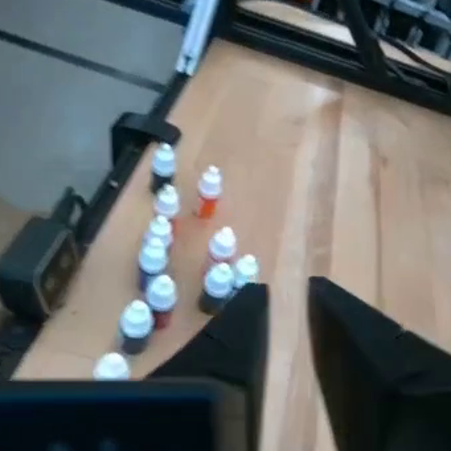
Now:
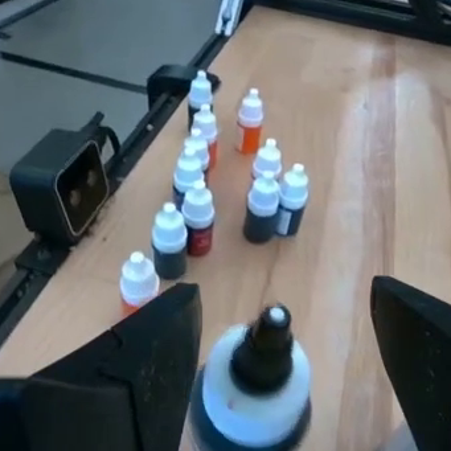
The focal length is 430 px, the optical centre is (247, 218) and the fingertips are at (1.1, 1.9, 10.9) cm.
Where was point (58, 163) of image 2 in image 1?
[37, 258]
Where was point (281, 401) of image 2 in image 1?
out of view
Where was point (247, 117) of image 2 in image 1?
[207, 190]
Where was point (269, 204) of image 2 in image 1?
[223, 289]
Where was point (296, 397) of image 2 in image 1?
out of view
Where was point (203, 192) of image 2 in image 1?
[167, 284]
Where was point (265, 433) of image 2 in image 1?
out of view
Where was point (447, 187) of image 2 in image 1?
[375, 254]
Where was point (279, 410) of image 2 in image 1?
out of view
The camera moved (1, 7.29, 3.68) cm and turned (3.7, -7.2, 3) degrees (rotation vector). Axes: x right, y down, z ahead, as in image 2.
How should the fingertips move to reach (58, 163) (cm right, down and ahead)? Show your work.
In image 1: (37, 258)
Lens distortion: small
Without the rotation = (37, 258) rotated by (-3.7, 7.2, -3) degrees = (102, 293)
Parallax in y = 293 - 163 = 130 px
Pixels from centre = 293 - 218 = 75 px
Depth = (focal length * move down - pixels from centre * move ahead) / parallax = (430 * 7.29 - 75 * 3.68) / 130 = (3134.7 - 276) / 130 = 2858.7 / 130 = 22.0 cm
Right of the camera = (x - centre x) * depth / focal length = (58 - 247) * 22.0 / 430 = -9.7 cm
Down from the camera = (y - centre y) * depth / focal length = (163 - 218) * 22.0 / 430 = -2.8 cm
From the fingertips = (right, down, depth) - fingertips = (-9.7, -2.8, 22.0) - (1.1, 1.9, 10.9) = (-10.8, -4.7, 11.1) cm
Between the fingers? no
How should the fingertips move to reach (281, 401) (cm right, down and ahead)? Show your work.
In image 1: out of view, so can't triangulate
Estimated depth ~ 10.1 cm
Right of the camera = (x - centre x) * depth / focal length = (281 - 247) * 10.1 / 430 = 0.8 cm
Down from the camera = (y - centre y) * depth / focal length = (401 - 218) * 10.1 / 430 = 4.3 cm
From the fingertips = (right, down, depth) - fingertips = (0.8, 4.3, 10.1) - (1.1, 1.9, 10.9) = (-0.3, 2.4, -0.8) cm
Between the fingers? no
